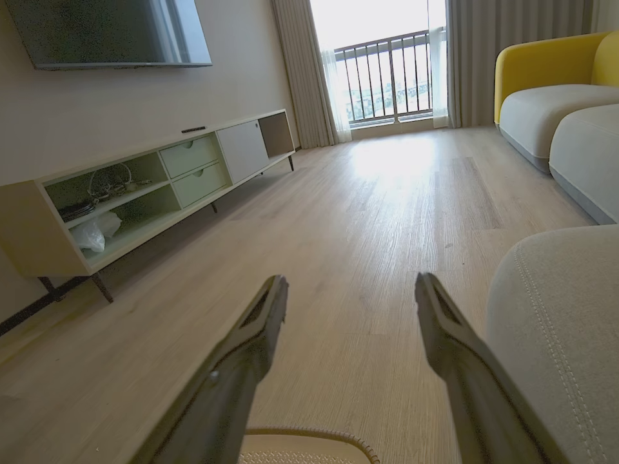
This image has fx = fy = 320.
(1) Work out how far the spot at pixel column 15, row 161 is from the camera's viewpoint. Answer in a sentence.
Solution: From where the picture was taken, the spot at pixel column 15, row 161 is about 4.2 ft away.
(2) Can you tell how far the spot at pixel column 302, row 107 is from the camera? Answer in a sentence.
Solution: Judging by eye, the spot at pixel column 302, row 107 is 10.9 ft from the camera.
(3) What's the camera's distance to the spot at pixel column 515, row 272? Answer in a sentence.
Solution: The camera sees the spot at pixel column 515, row 272 at a depth of 1.3 ft.
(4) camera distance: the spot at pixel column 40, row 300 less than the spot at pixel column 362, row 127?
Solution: Yep.
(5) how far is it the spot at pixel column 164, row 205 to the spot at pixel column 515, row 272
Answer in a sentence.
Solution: The actual distance between the spot at pixel column 164, row 205 and the spot at pixel column 515, row 272 is close to 5.1 ft.
